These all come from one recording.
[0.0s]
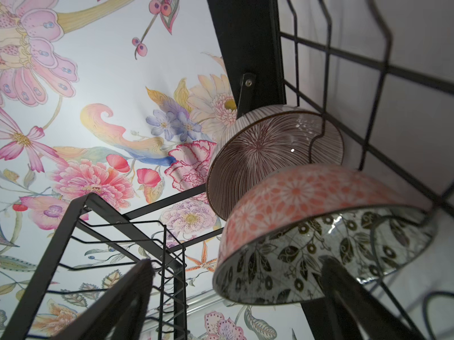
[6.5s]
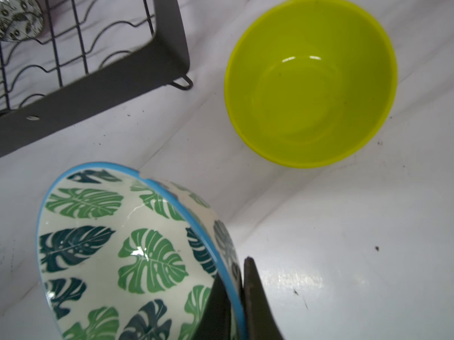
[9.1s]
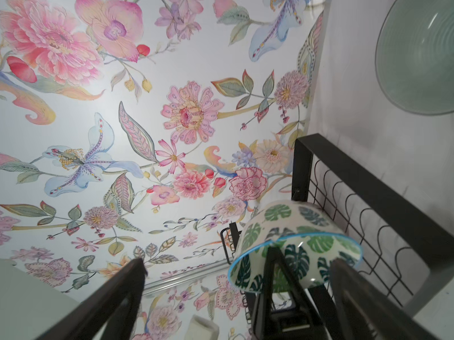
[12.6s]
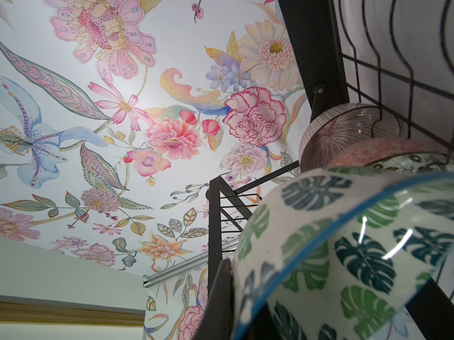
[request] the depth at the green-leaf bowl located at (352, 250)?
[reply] 11.7 centimetres
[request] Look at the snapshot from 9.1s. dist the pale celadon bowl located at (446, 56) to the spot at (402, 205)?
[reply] 15.7 centimetres
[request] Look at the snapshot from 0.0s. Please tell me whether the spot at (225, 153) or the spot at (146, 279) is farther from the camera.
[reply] the spot at (225, 153)
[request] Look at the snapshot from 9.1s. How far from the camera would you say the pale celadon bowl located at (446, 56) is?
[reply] 17.3 centimetres
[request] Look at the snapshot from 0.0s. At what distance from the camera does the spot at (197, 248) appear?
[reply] 50.9 centimetres
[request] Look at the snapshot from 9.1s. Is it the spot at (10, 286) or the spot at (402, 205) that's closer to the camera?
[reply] the spot at (402, 205)
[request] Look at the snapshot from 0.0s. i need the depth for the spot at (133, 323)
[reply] 8.4 centimetres
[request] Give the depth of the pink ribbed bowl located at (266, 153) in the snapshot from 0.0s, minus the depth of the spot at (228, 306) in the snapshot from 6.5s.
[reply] 11.7 centimetres
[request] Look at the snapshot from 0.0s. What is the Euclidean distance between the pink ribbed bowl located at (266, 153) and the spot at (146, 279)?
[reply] 13.7 centimetres
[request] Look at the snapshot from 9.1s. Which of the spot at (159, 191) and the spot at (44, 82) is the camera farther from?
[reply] the spot at (159, 191)
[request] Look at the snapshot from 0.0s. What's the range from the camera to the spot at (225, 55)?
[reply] 14.3 centimetres
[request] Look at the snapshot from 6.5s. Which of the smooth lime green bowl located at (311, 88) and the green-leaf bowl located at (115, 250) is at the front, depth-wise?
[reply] the green-leaf bowl
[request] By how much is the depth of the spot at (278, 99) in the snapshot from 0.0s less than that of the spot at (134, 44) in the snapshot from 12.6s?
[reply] 13.4 centimetres
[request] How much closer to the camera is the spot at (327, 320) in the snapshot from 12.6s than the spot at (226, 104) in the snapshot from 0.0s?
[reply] 17.7 centimetres
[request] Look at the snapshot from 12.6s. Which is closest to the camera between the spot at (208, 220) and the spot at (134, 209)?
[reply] the spot at (134, 209)
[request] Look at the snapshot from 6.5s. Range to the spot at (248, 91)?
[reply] 16.2 centimetres
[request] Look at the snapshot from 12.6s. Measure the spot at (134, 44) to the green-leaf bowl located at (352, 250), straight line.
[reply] 37.3 centimetres
